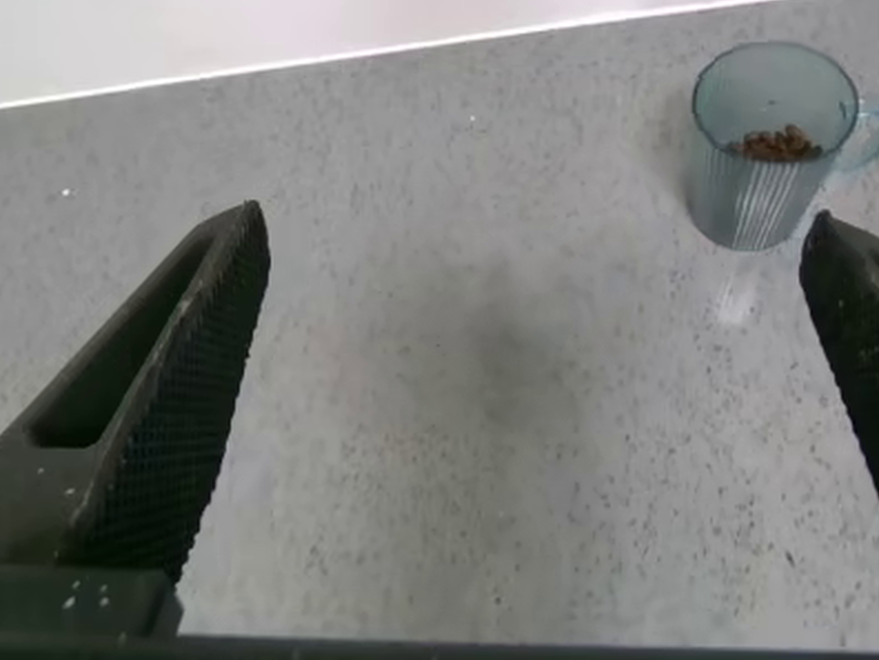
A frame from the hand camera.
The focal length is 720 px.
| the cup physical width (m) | 0.11 |
